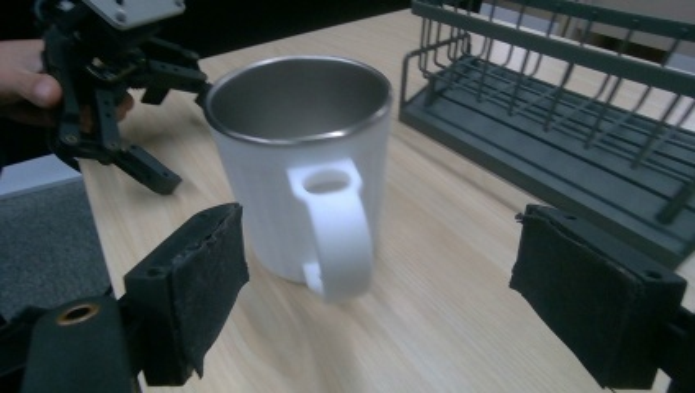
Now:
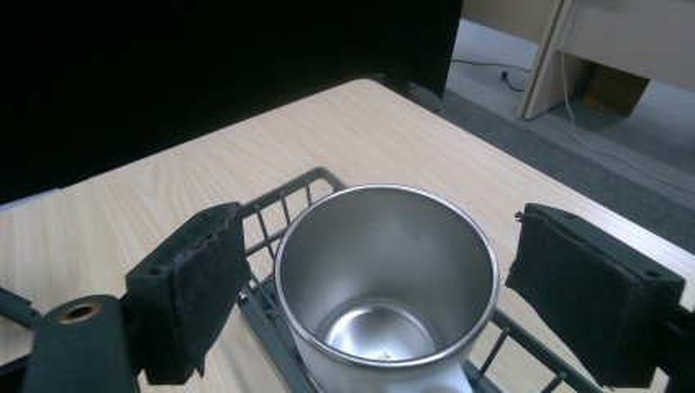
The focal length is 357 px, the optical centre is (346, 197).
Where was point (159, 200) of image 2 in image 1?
hidden
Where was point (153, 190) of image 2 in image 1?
hidden
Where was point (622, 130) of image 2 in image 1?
hidden
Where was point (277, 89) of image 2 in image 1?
hidden
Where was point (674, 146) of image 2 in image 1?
hidden
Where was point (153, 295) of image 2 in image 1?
on the gripper
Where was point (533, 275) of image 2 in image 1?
on the gripper
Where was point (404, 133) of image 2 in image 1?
hidden
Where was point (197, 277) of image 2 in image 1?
on the gripper
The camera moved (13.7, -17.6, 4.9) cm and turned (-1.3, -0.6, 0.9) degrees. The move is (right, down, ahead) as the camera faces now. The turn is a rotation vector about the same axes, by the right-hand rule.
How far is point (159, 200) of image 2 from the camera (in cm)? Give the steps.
Match in image 1: hidden, so can't triangulate
Estimated depth ≈ 38.6 cm
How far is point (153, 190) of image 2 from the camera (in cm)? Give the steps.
Match in image 1: hidden, so can't triangulate
Estimated depth ≈ 39.8 cm
